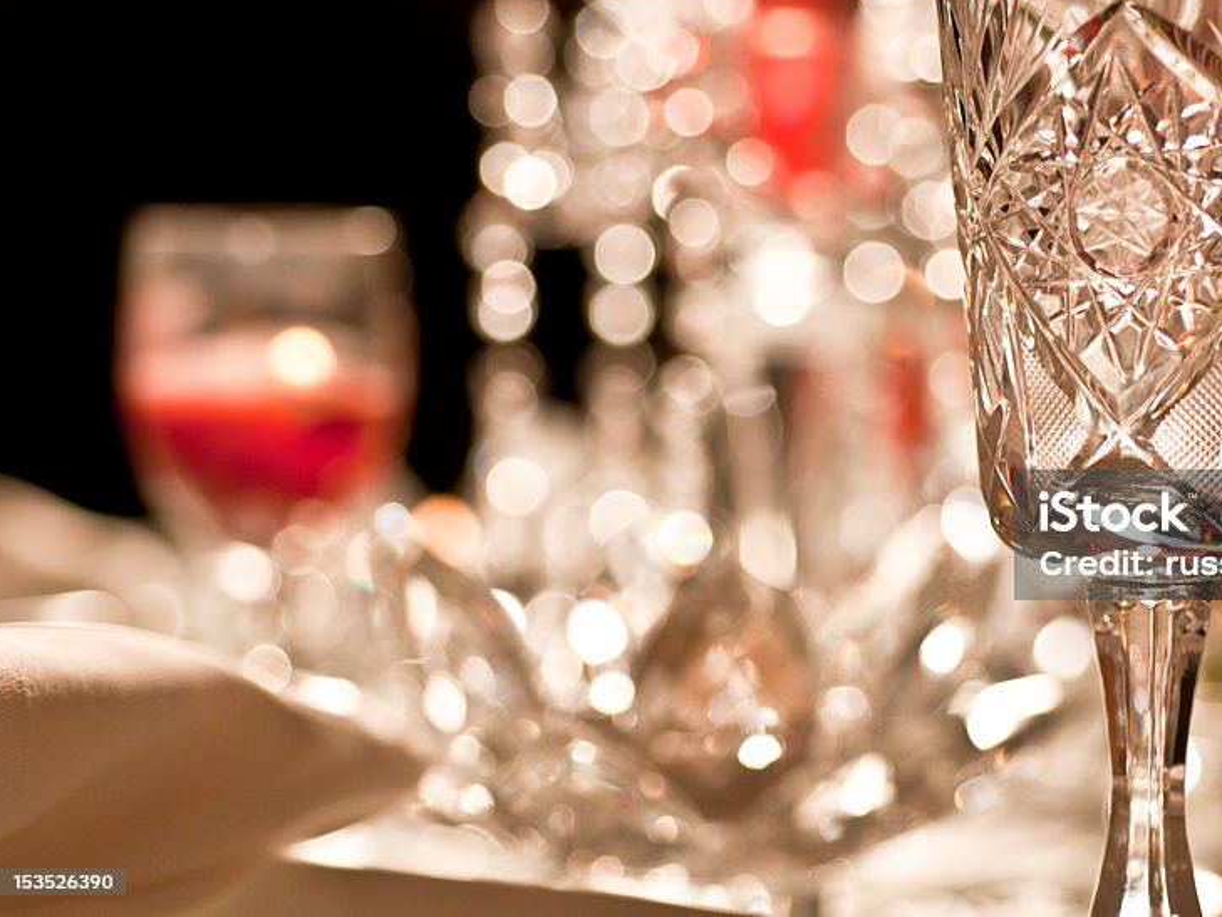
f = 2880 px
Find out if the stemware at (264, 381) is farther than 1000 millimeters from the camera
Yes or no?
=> No.
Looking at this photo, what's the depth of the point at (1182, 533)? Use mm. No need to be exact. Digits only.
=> 303
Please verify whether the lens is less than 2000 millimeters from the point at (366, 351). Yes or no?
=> Yes.
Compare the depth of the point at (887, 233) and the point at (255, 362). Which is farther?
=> point at (255, 362)
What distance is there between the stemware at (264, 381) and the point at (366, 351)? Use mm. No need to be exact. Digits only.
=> 32
